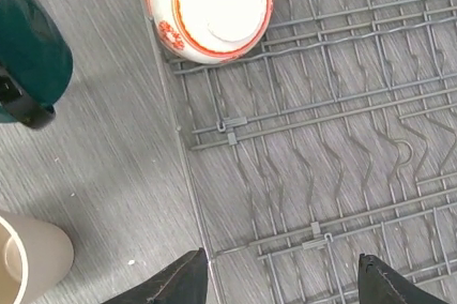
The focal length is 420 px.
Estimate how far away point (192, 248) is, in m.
0.397
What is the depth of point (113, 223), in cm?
38.6
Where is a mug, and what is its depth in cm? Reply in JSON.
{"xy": [210, 3], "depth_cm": 31.3}
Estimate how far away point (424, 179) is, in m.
0.437
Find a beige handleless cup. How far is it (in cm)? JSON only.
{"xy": [5, 258], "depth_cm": 37.0}
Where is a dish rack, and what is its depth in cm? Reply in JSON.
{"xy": [406, 122], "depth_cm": 43.4}
